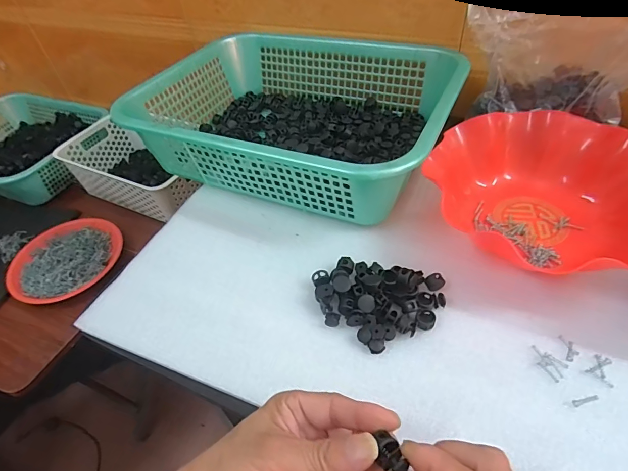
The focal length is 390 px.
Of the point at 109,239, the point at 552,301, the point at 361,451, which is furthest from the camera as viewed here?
the point at 109,239

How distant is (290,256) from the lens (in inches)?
16.36

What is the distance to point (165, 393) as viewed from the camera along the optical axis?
0.93m

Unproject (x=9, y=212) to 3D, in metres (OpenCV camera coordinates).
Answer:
(-0.630, -0.049, 0.806)

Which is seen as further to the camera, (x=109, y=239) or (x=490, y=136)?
(x=109, y=239)

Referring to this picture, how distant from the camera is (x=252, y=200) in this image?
0.49 meters

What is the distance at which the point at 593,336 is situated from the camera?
329 millimetres

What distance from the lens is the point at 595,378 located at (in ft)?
1.00

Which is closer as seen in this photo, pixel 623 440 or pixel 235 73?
pixel 623 440

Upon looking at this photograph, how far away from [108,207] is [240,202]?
0.51 metres

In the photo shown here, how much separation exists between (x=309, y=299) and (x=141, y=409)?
806 mm

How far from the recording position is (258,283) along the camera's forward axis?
396 mm

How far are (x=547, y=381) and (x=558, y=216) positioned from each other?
0.627ft

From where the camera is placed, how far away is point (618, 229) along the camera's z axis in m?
0.38

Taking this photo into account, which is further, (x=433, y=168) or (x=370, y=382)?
(x=433, y=168)

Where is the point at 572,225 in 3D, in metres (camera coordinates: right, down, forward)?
(0.270, -0.011, 0.408)

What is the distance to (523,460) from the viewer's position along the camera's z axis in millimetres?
273

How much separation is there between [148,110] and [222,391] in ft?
1.27

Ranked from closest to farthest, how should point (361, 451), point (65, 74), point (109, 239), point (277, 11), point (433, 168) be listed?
point (361, 451), point (433, 168), point (277, 11), point (109, 239), point (65, 74)

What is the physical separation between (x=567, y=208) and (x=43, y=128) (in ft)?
3.94

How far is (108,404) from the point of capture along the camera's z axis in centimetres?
112.0

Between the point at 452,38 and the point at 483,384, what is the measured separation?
0.44 meters

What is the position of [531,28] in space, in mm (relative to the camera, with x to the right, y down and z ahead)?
(258, -245, 464)
